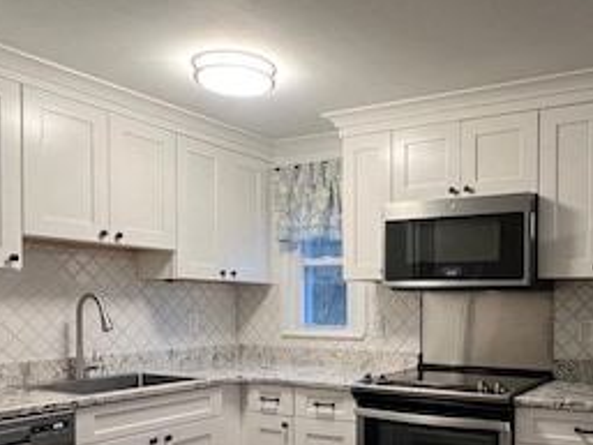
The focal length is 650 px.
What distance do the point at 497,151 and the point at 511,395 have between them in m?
1.25

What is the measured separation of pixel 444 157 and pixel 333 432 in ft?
5.07

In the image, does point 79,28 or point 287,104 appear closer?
point 79,28

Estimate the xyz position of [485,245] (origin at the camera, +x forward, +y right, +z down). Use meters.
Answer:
(3.05, 0.93, 0.11)

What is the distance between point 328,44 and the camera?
2799mm

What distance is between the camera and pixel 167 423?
3.21 m

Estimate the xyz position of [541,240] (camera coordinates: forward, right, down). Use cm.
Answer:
(300, 119, 9)

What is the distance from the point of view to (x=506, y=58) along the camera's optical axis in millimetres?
2837

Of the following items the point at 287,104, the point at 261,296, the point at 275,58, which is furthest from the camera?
the point at 261,296

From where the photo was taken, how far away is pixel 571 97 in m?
2.98

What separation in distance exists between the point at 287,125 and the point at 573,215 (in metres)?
1.85

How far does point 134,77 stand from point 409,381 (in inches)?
76.5

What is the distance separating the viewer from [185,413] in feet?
10.9

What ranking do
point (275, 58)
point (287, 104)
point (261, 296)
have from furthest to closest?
point (261, 296) > point (287, 104) > point (275, 58)

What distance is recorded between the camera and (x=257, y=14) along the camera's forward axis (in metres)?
2.57

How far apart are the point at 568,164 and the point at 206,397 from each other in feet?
7.15

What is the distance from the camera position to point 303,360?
4.21m

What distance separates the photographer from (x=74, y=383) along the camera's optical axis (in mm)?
3449

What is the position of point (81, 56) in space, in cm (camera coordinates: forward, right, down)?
(316, -87, -67)

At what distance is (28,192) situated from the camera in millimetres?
3169

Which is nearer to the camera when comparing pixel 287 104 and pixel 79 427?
pixel 79 427

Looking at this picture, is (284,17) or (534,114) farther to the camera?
(534,114)

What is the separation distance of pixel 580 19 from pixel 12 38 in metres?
2.23
